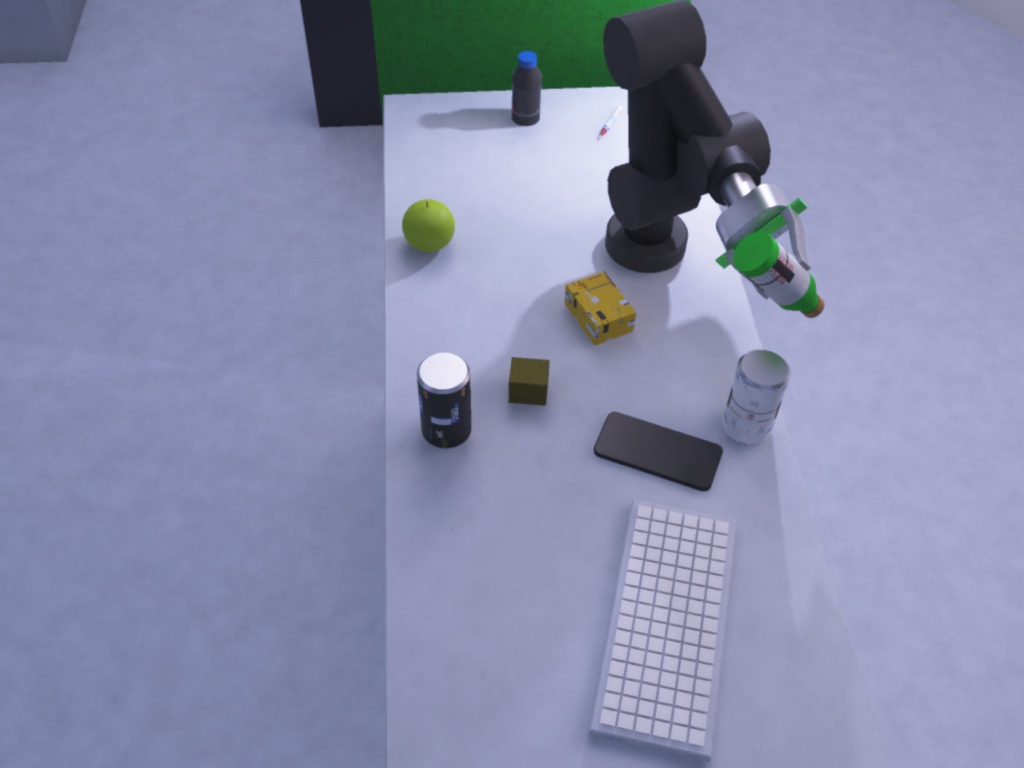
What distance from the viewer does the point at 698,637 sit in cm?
118.8

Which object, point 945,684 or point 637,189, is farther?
point 945,684

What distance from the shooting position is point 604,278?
1513 mm

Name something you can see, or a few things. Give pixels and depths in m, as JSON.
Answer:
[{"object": "block", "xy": [528, 381], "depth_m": 1.385}, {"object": "bottle", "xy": [777, 274], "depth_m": 1.247}]

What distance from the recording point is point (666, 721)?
3.704 feet

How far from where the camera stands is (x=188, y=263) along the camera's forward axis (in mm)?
2889

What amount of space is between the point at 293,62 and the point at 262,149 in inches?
18.01

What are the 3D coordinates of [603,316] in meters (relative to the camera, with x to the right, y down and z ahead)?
(0.127, -0.094, 1.466)

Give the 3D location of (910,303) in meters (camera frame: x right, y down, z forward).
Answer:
(1.072, -0.217, 2.832)

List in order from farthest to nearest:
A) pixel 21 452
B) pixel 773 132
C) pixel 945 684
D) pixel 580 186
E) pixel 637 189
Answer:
pixel 773 132 > pixel 21 452 > pixel 945 684 > pixel 580 186 > pixel 637 189

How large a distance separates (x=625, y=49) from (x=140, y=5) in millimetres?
2891

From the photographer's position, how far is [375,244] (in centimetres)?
294.7

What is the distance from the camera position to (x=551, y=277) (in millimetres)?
1570

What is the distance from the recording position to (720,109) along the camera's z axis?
142.0cm

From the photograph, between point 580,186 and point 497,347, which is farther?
point 580,186

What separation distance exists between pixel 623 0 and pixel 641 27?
1.715 ft

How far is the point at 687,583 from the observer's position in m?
1.23

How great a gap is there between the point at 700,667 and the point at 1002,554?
1.48m
